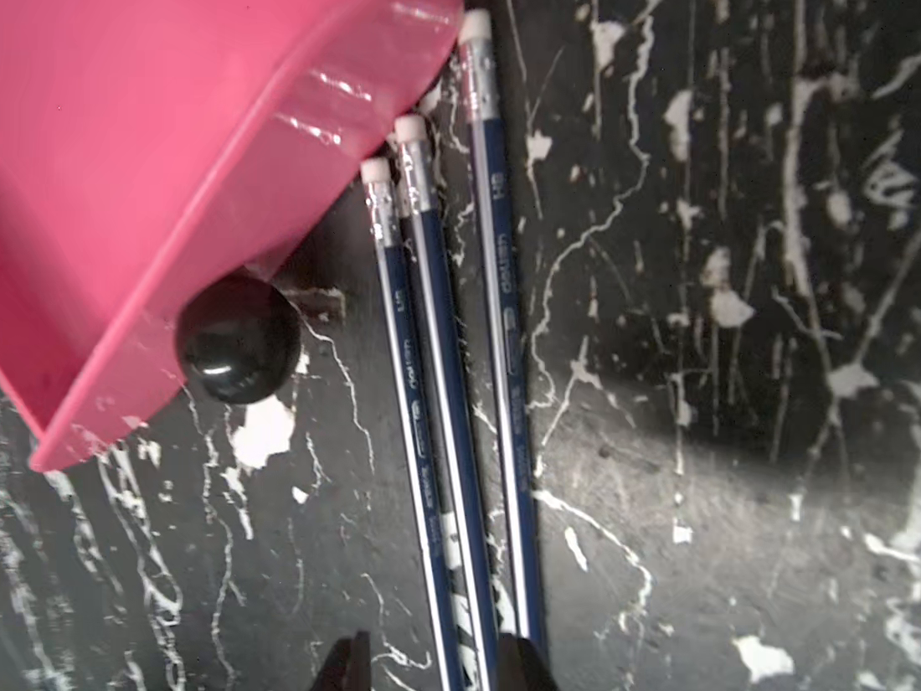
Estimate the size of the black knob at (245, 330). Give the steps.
Real size ~ 2.7 cm
Endpoints: (201, 383), (278, 292)
Apparent size = sqrt((278 - 201)**2 + (383 - 292)**2) = 119 px
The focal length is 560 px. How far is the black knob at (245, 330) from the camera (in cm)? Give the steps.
Distance = focal length * real size / apparent size = 560 * 2.7 / 119 = 12.7 cm
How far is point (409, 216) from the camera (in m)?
0.14
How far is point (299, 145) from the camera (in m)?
0.11
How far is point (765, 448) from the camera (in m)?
0.11
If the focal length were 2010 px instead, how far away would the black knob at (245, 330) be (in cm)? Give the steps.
Distance = focal length * real size / apparent size = 2010 * 2.7 / 119 = 45.6 cm
